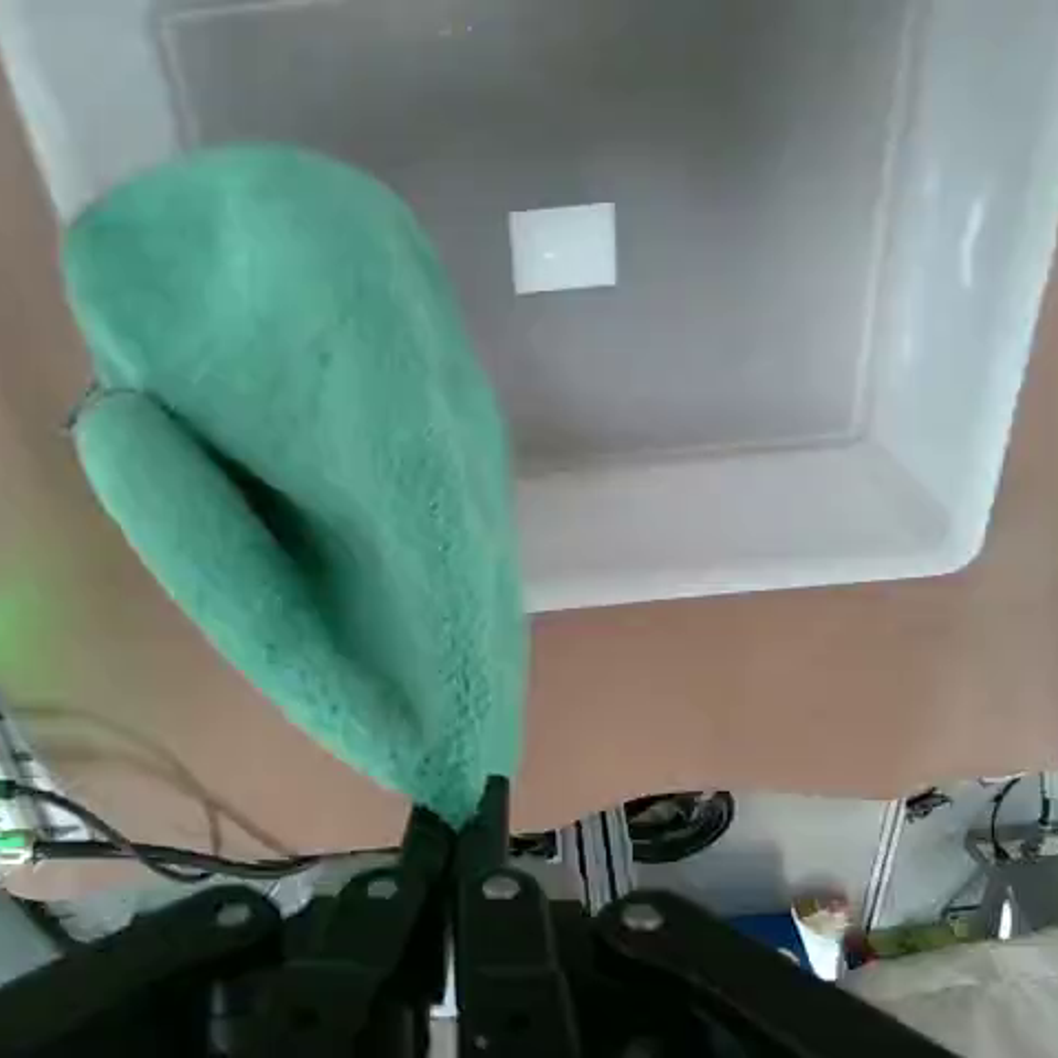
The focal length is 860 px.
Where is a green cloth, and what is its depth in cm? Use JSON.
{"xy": [292, 435], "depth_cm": 17.3}
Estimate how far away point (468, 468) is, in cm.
18.2
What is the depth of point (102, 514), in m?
0.455
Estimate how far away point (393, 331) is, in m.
0.177
